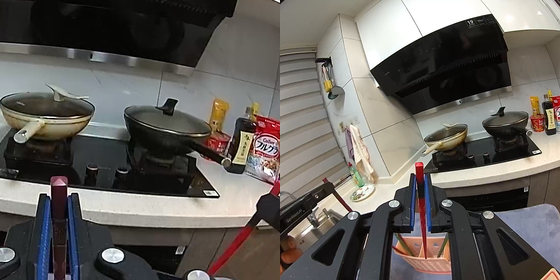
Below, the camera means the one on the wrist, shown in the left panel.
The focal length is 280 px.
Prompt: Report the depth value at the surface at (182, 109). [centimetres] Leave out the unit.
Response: 128.3

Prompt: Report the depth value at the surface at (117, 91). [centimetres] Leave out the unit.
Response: 119.0

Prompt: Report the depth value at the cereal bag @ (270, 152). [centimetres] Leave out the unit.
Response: 108.4

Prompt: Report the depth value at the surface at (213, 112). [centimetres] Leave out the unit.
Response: 129.2

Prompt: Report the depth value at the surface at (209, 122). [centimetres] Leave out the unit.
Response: 132.5

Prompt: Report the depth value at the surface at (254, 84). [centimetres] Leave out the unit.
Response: 132.5

